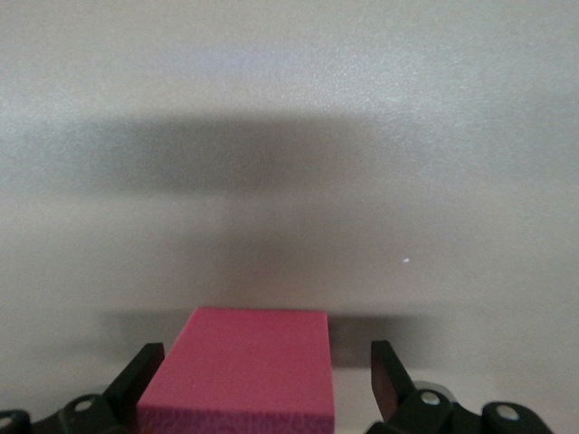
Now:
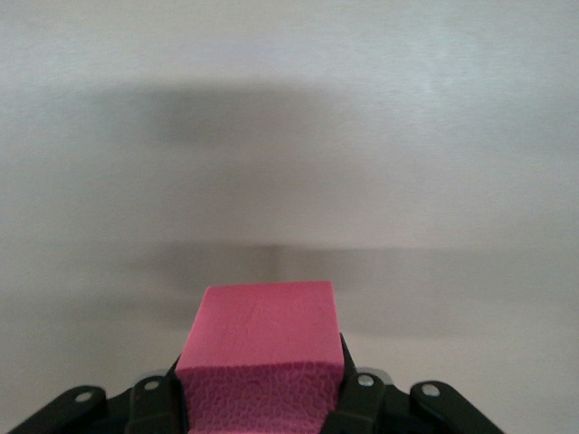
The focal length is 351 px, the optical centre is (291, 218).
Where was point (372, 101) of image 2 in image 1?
[50, 122]
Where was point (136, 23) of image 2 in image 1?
out of view
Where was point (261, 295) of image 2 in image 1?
moved
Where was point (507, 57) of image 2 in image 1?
[207, 48]
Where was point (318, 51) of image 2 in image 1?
out of view
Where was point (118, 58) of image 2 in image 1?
out of view
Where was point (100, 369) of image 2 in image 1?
out of view
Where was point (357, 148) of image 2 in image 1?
[50, 185]
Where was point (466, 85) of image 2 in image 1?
[164, 90]
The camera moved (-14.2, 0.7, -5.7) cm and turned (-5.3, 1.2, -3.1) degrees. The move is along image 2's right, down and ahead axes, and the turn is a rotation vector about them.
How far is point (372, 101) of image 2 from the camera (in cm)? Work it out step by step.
Same point in image 1: (50, 122)
Lens distortion: small
Corrected for the turn = (50, 122) rotated by (5.3, -1.2, 3.1) degrees = (38, 70)
Shift in x = 38 - 372 = -334 px
Pixels from centre = 38 - 291 = -253 px
Depth = (focal length * move right - pixels from centre * move ahead) / shift = (351 * (-14.2) - (-253) * (-5.7)) / (-334) = (-4984.2 - 1442.1) / (-334) = -6426.3 / (-334) = 19.2 cm
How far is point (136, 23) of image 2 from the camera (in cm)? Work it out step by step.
Same point in image 1: out of view, so can't triangulate
Depth by eye ~ 18.4 cm
